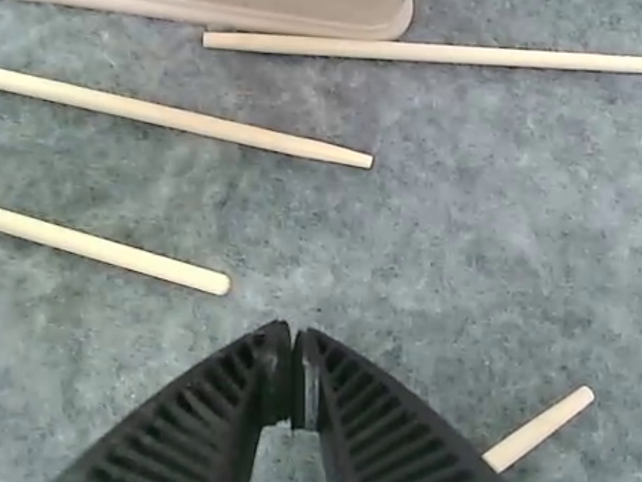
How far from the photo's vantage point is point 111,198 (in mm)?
176

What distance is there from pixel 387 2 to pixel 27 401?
142 mm

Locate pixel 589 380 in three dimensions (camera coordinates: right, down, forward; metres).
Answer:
(0.071, 0.037, 0.173)

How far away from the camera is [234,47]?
193mm

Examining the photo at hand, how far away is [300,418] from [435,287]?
2.77 inches

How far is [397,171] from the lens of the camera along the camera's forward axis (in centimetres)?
18.6

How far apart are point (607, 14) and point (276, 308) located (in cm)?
15.1

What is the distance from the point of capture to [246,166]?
0.183 meters

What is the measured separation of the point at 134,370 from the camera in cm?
16.2

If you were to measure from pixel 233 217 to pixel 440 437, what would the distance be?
96 mm

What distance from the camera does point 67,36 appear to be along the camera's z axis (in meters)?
0.191

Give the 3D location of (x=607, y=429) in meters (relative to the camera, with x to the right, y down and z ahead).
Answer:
(0.073, 0.048, 0.167)

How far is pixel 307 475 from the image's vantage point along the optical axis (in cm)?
16.0

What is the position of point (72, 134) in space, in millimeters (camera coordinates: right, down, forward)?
(-69, -30, 181)

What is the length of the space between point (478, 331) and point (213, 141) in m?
0.091

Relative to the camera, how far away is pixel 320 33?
19.2 cm

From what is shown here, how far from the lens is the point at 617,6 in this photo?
8.66 inches

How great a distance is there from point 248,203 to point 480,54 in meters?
0.088
